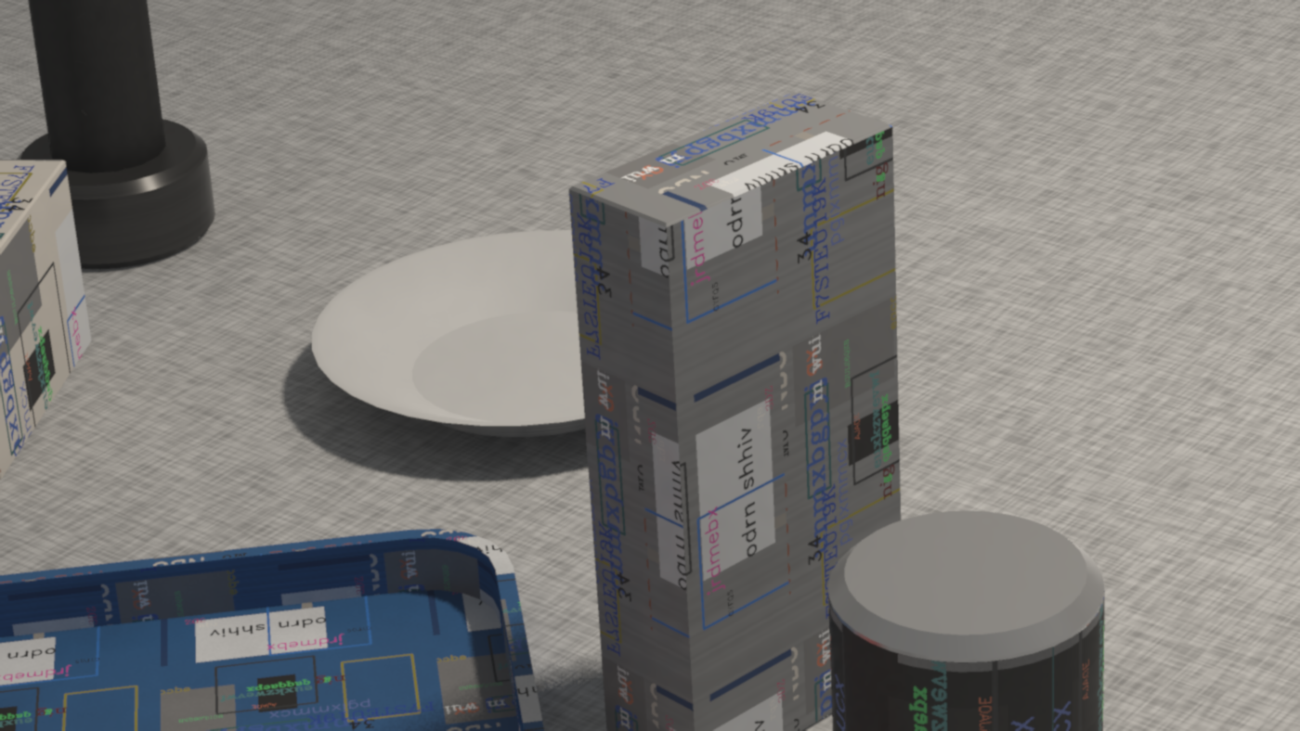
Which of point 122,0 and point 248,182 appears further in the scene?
point 248,182

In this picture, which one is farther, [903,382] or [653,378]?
[903,382]

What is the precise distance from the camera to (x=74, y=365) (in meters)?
1.18

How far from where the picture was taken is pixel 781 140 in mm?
886

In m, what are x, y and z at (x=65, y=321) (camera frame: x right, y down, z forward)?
(-0.208, -0.016, 1.169)

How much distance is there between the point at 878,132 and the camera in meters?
0.89

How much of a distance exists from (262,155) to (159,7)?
190mm

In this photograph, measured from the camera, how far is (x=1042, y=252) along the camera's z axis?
1224mm

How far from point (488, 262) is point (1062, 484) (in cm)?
25.0

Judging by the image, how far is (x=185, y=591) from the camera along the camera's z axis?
3.322ft

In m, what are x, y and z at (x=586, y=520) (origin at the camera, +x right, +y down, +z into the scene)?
(-0.021, 0.050, 1.063)

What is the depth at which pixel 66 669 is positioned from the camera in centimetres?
99.3

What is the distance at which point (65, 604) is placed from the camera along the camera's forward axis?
3.311ft

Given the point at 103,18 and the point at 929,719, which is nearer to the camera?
the point at 929,719

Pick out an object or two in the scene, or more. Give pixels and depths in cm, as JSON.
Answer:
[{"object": "box", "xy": [735, 407], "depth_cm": 88.2}]

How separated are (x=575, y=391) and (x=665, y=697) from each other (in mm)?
236

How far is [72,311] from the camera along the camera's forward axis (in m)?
1.18

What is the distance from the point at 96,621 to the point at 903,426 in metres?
0.28
